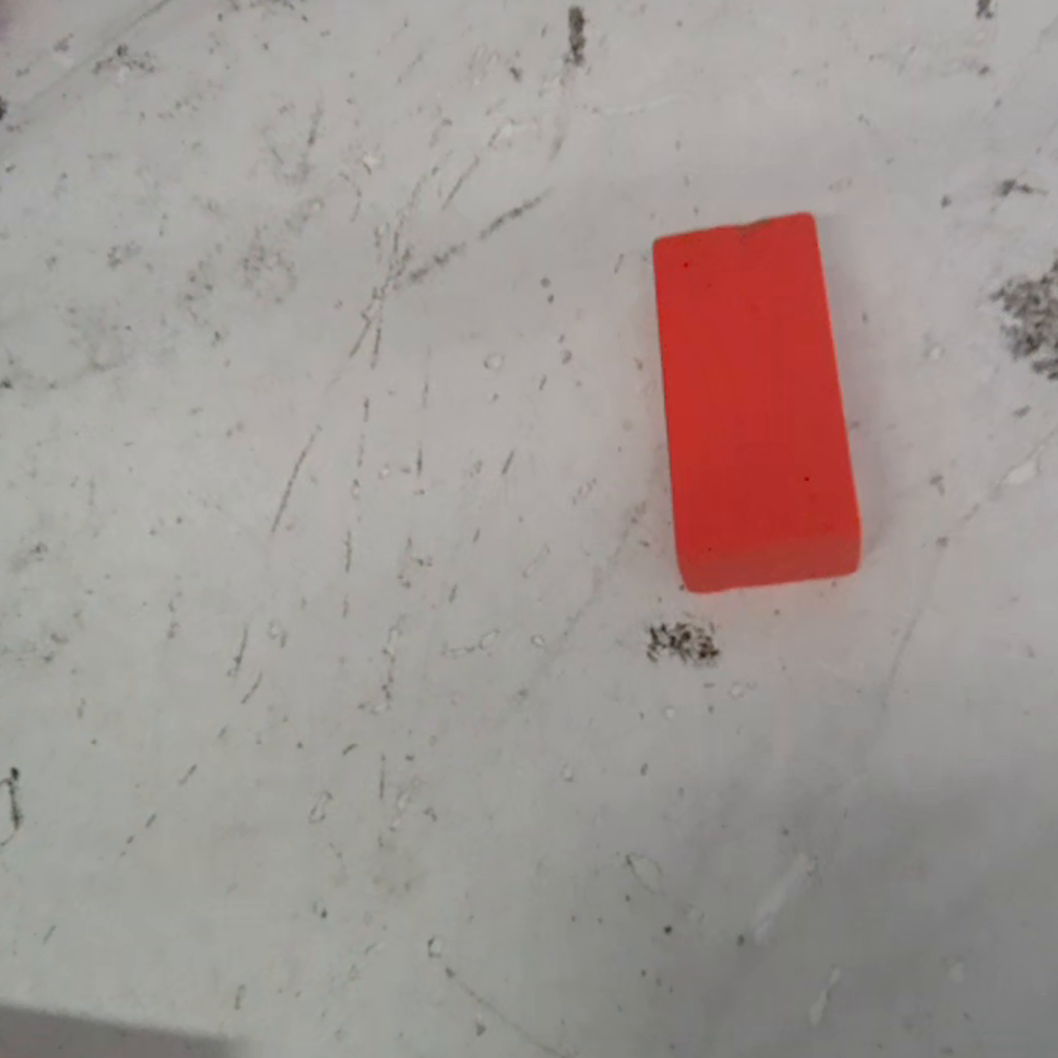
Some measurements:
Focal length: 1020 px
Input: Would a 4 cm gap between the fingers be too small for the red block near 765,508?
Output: nope
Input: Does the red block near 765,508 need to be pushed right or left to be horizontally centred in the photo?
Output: left
